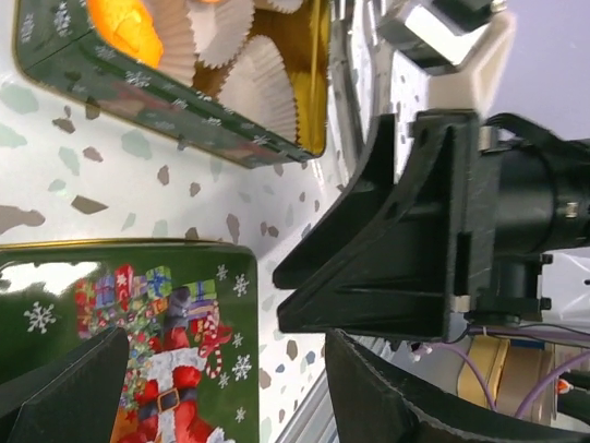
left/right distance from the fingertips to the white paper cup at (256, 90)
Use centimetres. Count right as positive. 1.5
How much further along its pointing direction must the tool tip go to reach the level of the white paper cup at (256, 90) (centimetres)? 18.9
